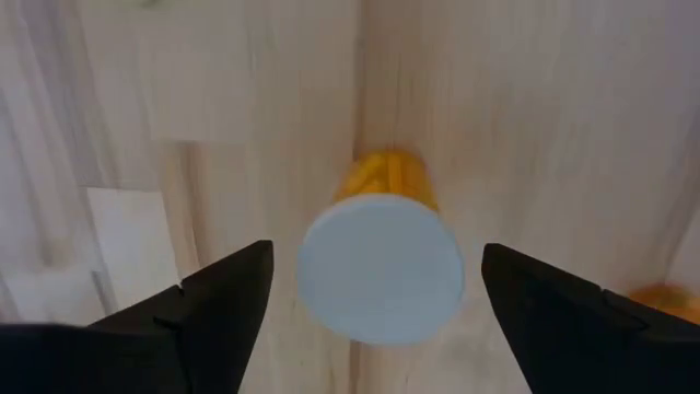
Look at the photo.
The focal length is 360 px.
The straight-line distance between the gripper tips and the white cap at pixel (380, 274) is 4.1 centimeters.
